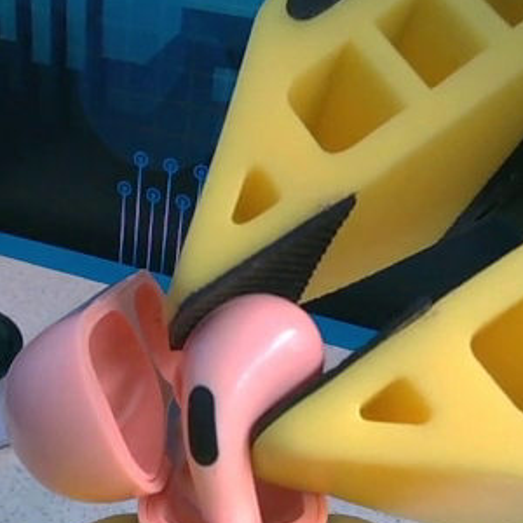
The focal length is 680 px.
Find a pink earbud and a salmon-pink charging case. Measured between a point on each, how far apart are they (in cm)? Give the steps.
Pink earbud: pixel (255, 349), depth ≈ 6.8 cm
Salmon-pink charging case: pixel (89, 379), depth ≈ 6.6 cm
Gap across the image ≈ 1.6 cm
Depth gap = 6.8 − 6.6 = 0.2 cm
Total distance = √(gap across the image² + depth gap²) = √(1.6² + 0.2²) = 1.6 cm
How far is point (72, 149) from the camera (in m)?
0.792
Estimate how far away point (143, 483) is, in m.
0.069
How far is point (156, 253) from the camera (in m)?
0.818
